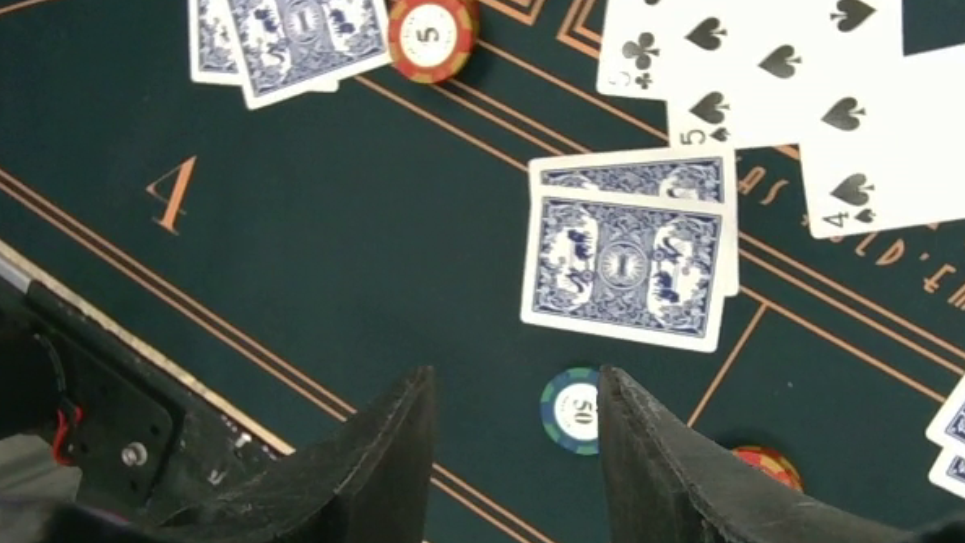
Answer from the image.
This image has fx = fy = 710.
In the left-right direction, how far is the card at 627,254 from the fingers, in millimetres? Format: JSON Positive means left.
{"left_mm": -50}

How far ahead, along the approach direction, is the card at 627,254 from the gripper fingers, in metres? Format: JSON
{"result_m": 0.141}

